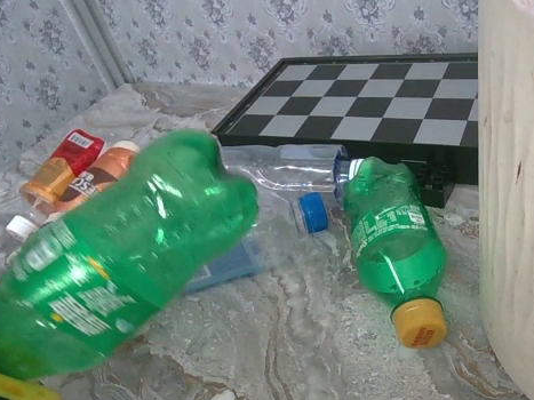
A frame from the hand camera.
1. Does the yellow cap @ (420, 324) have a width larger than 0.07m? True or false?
false
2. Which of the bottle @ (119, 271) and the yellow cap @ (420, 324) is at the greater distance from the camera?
Measured from the camera, the farther of the bottle @ (119, 271) and the yellow cap @ (420, 324) is the yellow cap.
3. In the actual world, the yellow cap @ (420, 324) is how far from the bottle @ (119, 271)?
Going straight from the yellow cap @ (420, 324) to the bottle @ (119, 271) covers 166mm.
